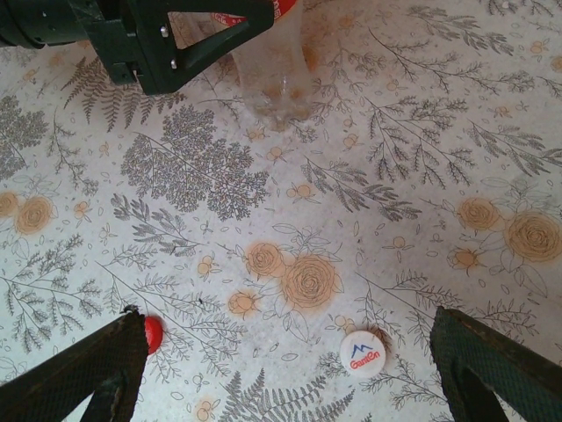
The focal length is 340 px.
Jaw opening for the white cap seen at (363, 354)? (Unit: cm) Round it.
3cm.
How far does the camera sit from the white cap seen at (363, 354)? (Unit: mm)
235mm.
